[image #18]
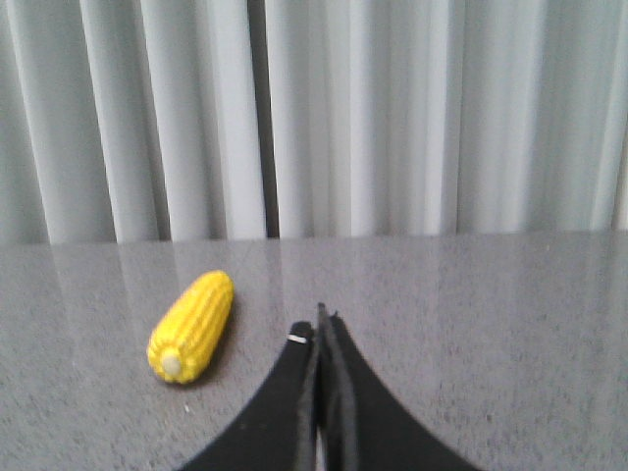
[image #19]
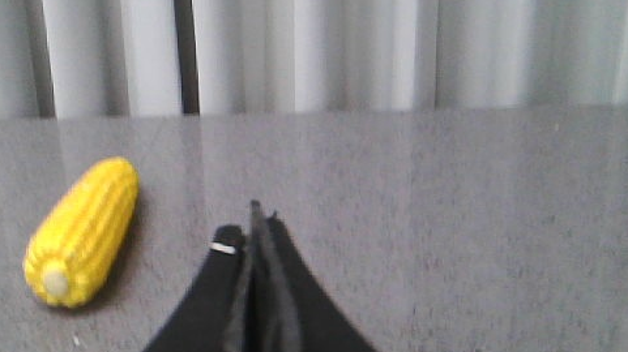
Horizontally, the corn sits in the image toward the left.
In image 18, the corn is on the left.
